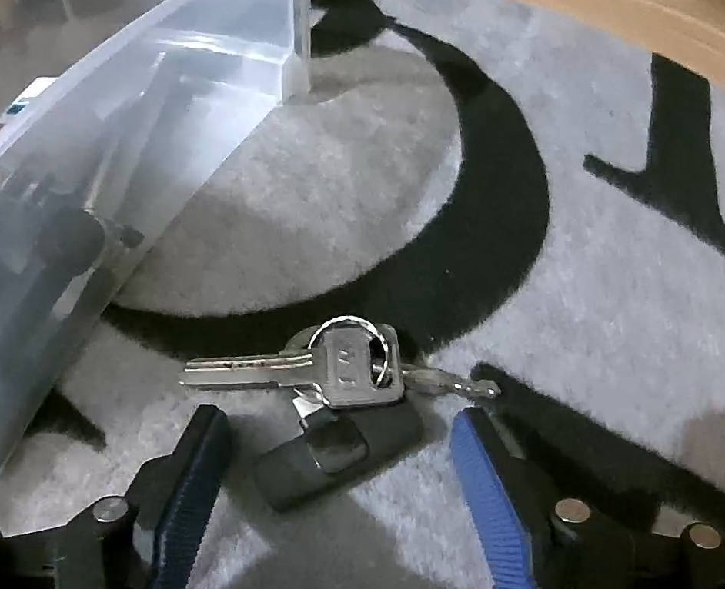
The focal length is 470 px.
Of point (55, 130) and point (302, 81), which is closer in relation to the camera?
point (55, 130)

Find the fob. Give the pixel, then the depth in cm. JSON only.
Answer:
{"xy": [335, 458], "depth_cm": 11.5}

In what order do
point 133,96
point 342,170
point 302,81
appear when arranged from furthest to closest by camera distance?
point 302,81 > point 342,170 > point 133,96

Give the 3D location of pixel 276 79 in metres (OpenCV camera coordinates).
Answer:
(-0.034, -0.088, 0.177)

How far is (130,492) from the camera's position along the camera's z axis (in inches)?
3.07

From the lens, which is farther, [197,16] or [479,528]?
[197,16]

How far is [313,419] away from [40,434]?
0.276 ft

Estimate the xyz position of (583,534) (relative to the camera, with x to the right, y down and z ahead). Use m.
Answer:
(0.039, 0.041, 0.068)

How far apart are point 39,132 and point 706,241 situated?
232 millimetres

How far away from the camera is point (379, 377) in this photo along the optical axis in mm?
125

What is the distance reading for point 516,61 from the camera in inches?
8.48

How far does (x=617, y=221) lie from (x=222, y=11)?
15.9 cm

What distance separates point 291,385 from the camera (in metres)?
0.13

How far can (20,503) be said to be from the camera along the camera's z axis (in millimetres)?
102

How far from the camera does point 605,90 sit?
208 millimetres

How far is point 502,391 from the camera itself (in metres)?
0.13

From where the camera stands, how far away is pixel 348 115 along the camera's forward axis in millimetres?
187

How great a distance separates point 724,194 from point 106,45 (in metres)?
0.25
